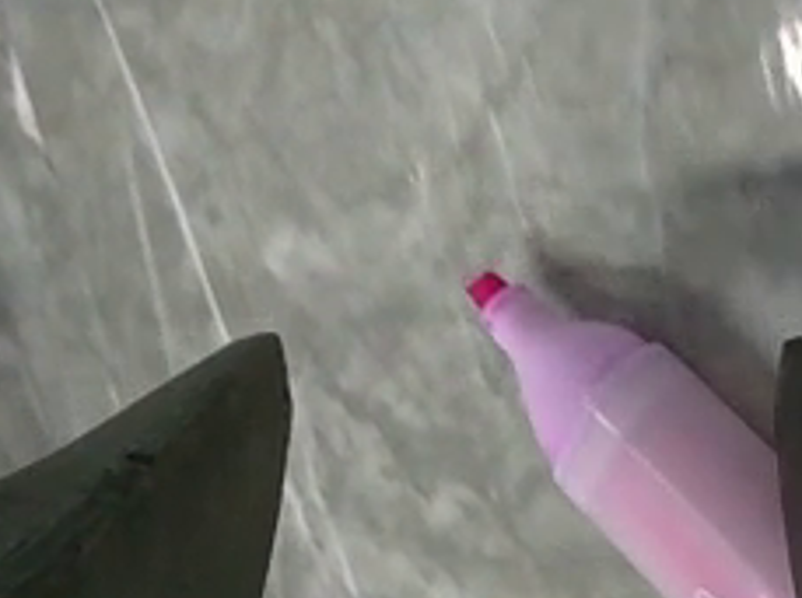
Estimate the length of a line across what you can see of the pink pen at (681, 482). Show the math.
True size ≈ 2.0 cm
Edges: (617, 544), (744, 423)
Apparent size = √((744 - 617)² + (544 - 423)²) = 175 px
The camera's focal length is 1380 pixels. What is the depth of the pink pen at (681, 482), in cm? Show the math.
Depth = focal length · true size / apparent size = 1380 · 2.0 / 175 = 15.8 cm
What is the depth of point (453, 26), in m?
0.176
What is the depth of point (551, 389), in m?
0.160
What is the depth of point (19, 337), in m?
0.307
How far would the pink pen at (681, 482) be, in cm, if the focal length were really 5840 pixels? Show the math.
Depth = focal length · true size / apparent size = 5840 · 2.0 / 175 = 66.7 cm
